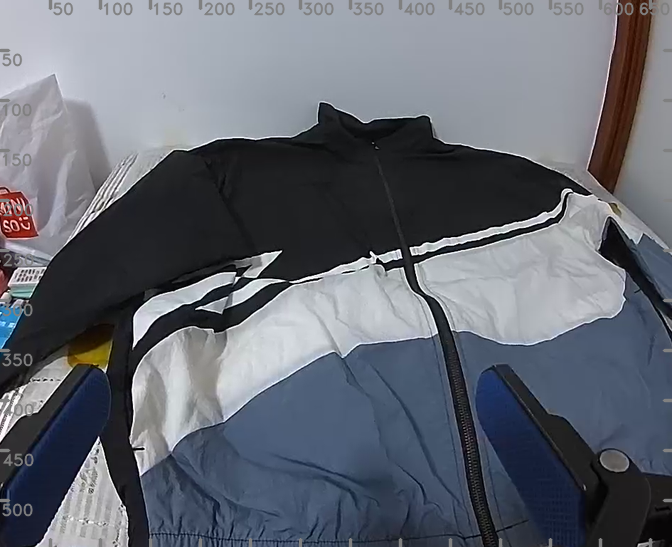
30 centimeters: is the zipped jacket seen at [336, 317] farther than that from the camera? yes
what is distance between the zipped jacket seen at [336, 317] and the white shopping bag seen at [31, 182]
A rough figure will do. ~56 centimeters
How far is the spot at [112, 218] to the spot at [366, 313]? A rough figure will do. ~33 centimeters
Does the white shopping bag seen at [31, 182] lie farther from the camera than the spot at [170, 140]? no
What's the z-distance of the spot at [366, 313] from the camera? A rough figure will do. ~38 centimeters
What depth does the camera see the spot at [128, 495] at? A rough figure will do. ~23 centimeters
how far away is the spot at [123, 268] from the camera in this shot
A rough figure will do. ~41 centimeters
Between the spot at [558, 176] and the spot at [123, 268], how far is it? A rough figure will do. ~69 centimeters
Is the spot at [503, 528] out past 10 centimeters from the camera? yes
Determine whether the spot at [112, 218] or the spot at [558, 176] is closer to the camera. the spot at [112, 218]
